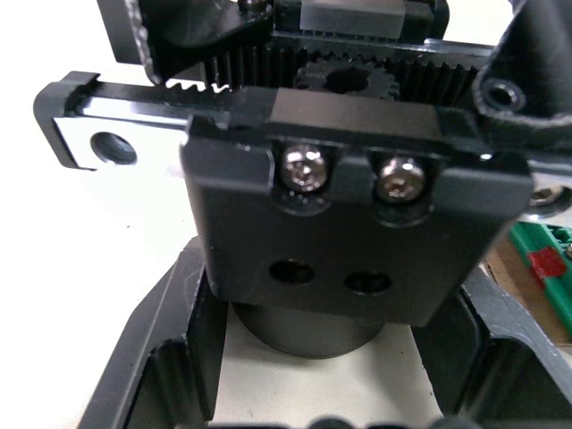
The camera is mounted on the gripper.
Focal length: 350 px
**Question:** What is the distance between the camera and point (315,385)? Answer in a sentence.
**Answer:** Point (315,385) appears at a camera distance of 8.1 centimetres.

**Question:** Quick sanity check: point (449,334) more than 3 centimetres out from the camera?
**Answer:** yep

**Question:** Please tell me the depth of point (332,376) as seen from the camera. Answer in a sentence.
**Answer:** The depth of point (332,376) is 8.2 centimetres.

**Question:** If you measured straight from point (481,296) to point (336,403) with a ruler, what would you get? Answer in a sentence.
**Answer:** The estimated distance from point (336,403) to point (481,296) is 4.0 centimetres.

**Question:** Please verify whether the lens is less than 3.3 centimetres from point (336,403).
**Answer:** nope

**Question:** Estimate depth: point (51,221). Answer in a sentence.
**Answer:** The camera sees point (51,221) at a depth of 10.7 centimetres.

